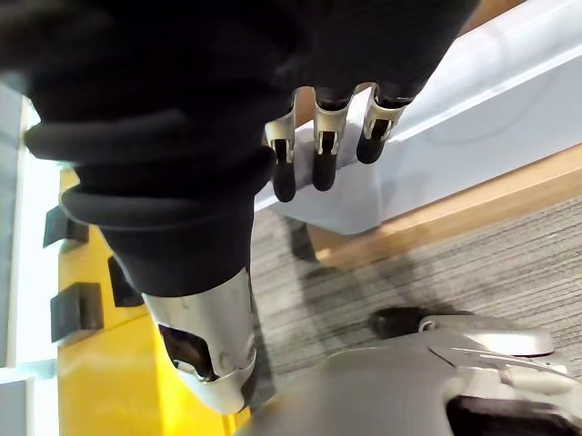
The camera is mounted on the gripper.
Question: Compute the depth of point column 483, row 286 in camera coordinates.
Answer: Approximately 51.5 cm.

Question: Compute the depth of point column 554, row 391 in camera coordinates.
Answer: Approximately 10.1 cm.

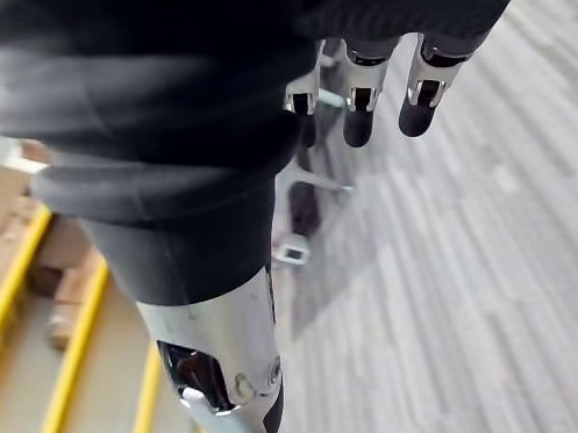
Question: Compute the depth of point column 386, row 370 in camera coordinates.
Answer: Approximately 106.6 cm.

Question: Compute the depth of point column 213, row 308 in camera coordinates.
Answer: Approximately 7.8 cm.

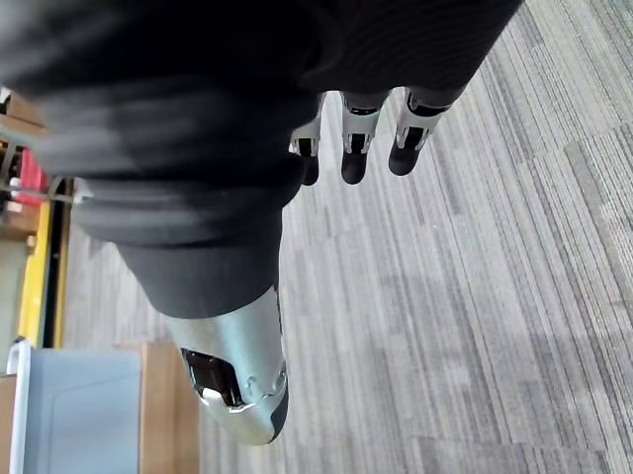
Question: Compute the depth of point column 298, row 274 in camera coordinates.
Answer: Approximately 86.2 cm.

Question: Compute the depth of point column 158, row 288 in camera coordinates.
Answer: Approximately 6.4 cm.

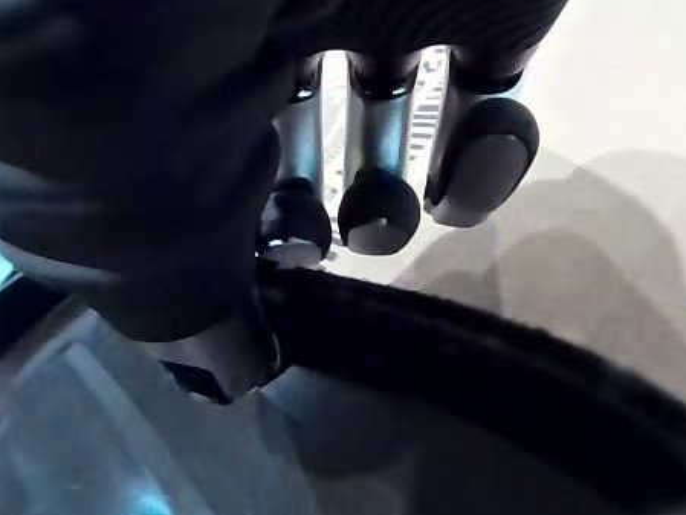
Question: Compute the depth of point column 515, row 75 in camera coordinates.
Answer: Approximately 8.8 cm.

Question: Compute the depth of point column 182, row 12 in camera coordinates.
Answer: Approximately 3.8 cm.

